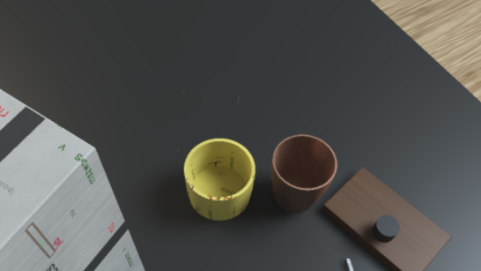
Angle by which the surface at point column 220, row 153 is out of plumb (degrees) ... 2
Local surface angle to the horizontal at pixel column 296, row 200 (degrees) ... 84
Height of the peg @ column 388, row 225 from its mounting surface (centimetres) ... 1.3
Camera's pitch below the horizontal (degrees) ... 56
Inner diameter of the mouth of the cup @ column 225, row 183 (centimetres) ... 5.1
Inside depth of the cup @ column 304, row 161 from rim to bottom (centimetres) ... 4.8
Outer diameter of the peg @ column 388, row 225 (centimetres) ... 1.8
